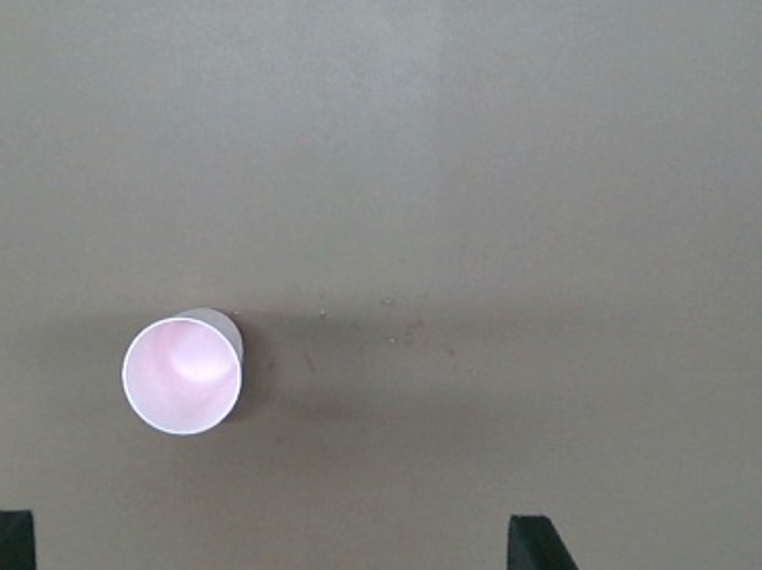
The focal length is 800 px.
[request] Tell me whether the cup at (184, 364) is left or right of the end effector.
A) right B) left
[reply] B)
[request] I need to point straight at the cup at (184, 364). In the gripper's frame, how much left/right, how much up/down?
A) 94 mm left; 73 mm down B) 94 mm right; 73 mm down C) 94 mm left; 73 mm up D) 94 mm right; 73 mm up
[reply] A)
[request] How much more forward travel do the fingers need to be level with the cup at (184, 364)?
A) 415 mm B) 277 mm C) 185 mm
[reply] A)
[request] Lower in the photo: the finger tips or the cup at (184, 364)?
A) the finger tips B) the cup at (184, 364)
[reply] A)
